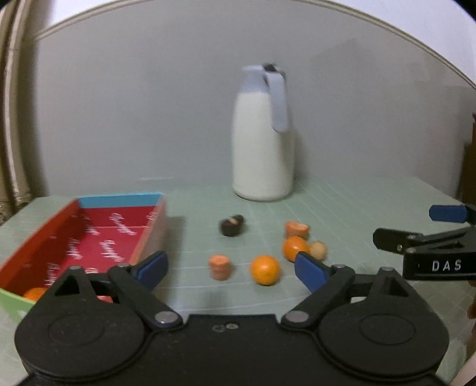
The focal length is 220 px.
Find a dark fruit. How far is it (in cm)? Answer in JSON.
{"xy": [232, 226], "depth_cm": 31.0}
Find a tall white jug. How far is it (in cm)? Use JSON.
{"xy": [263, 142], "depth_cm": 38.9}
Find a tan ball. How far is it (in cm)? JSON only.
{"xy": [318, 251], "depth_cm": 25.1}
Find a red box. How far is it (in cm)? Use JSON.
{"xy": [89, 237], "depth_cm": 30.2}
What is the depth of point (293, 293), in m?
0.214
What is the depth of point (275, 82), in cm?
32.4
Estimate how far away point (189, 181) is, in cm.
57.0
